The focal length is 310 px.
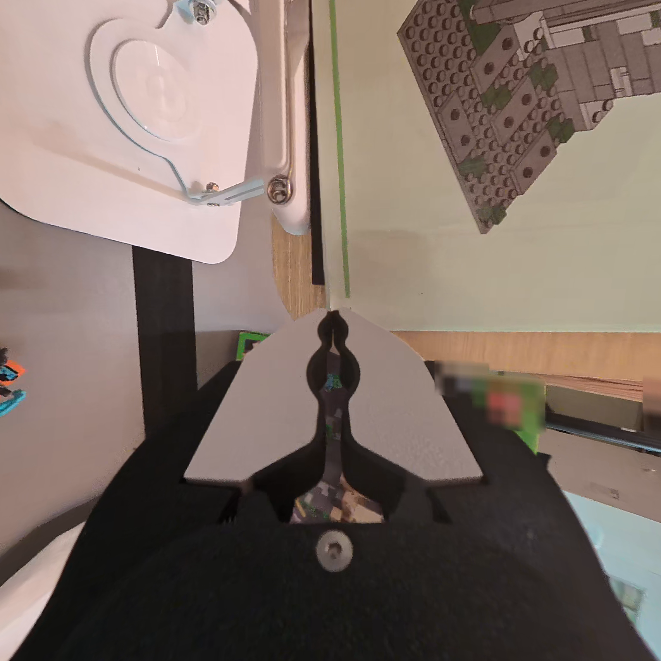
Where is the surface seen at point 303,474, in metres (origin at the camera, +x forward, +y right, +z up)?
(0.070, -0.006, -0.032)

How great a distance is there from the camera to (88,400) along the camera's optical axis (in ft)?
0.755

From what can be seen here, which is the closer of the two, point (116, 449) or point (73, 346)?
point (73, 346)

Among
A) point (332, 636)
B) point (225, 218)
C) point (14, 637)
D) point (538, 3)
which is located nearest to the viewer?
point (332, 636)

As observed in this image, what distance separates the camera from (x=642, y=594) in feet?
10.645

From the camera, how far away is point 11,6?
17.7cm

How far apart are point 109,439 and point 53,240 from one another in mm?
148

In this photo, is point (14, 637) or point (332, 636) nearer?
point (332, 636)

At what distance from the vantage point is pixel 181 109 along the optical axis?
0.811 feet

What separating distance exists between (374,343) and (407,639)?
0.238 ft

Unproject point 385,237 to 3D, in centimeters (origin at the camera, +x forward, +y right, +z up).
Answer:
(13.3, 2.4, 4.0)

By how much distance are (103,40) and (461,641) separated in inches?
12.94

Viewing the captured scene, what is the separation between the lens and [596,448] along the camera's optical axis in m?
3.916

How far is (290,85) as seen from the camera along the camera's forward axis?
121 millimetres

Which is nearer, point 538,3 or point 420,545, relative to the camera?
point 420,545

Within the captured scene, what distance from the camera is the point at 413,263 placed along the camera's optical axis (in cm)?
13.3

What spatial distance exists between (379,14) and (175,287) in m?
0.231

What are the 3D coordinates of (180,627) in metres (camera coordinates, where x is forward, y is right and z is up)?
(0.042, -0.020, -0.040)

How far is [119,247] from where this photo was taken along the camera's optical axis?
235mm

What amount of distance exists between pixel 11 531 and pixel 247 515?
260mm

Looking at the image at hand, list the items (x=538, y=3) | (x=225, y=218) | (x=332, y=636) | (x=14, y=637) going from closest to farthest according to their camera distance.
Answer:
(x=332, y=636) < (x=538, y=3) < (x=14, y=637) < (x=225, y=218)

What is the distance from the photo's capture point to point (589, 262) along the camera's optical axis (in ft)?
0.389

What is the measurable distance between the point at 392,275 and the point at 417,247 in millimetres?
15
